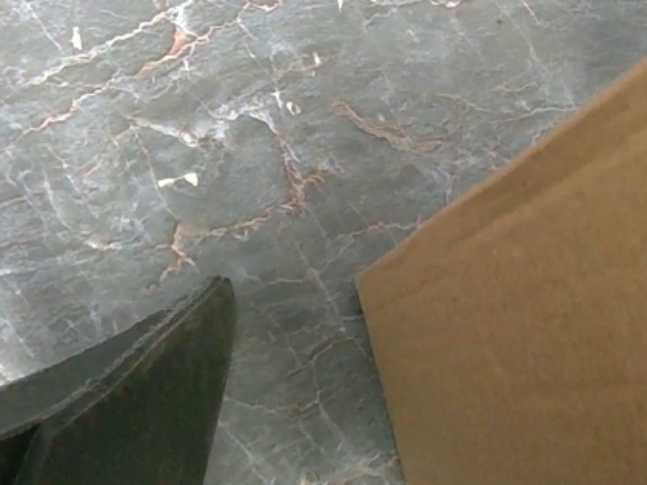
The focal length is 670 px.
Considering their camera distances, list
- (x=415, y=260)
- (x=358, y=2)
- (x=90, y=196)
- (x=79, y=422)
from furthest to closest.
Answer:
(x=358, y=2)
(x=90, y=196)
(x=415, y=260)
(x=79, y=422)

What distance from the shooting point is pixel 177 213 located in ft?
0.525

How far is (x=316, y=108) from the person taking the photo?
0.566 ft

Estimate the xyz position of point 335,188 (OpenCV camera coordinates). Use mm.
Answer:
(3, -14, 169)

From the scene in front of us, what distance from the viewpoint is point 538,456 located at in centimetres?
9.5

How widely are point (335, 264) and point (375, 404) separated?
0.114ft

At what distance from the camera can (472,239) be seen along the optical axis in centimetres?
10.1

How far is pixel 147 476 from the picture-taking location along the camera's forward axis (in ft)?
0.336

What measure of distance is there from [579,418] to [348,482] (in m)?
0.083

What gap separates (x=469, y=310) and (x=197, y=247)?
7.5 centimetres

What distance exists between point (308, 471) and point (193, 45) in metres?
0.106

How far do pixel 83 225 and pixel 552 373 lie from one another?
11.0cm

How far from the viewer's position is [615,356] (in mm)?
73

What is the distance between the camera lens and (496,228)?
0.307 feet

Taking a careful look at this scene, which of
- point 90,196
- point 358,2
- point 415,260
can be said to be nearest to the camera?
point 415,260

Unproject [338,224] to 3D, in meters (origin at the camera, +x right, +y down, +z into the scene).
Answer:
(0.004, -0.005, 0.167)

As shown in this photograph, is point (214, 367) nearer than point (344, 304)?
Yes

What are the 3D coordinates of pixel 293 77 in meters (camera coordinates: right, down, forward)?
(-0.007, -0.043, 0.173)

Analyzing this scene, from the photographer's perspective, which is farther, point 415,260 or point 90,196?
point 90,196

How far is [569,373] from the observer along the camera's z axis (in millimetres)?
83

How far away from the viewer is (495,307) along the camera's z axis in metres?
0.099

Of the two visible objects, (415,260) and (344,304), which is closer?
(415,260)

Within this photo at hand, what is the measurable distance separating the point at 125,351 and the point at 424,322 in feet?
0.174
